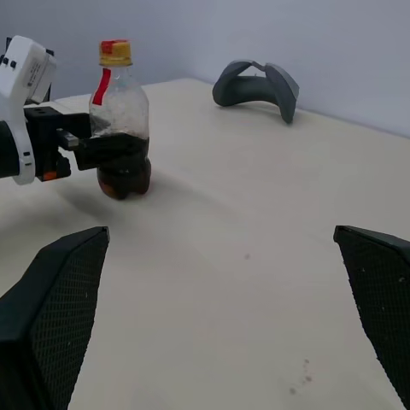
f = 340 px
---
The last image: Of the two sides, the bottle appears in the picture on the left.
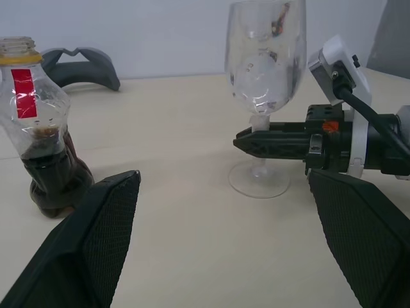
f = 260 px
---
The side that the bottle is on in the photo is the left.
